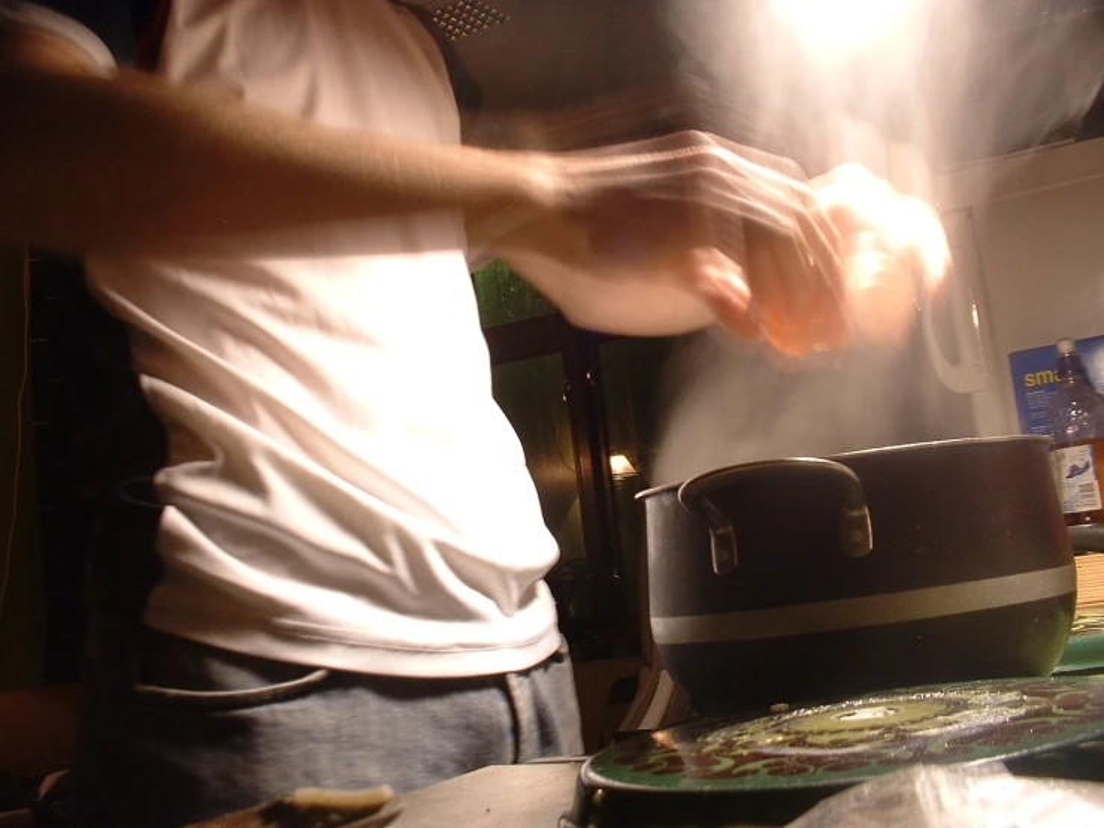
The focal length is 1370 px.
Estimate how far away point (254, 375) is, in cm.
107.0
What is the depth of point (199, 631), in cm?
100.3
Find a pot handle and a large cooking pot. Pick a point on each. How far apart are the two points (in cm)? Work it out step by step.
Pot handle: pixel (791, 465), depth ≈ 75.3 cm
Large cooking pot: pixel (859, 571), depth ≈ 77.5 cm
Gap in the image plane ≈ 7.4 cm
Depth gap = 77.5 - 75.3 = 2.2 cm
Total distance = √(gap in the image plane² + depth gap²) = √(7.4² + 2.2²) = 7.7 cm
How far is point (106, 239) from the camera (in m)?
1.04
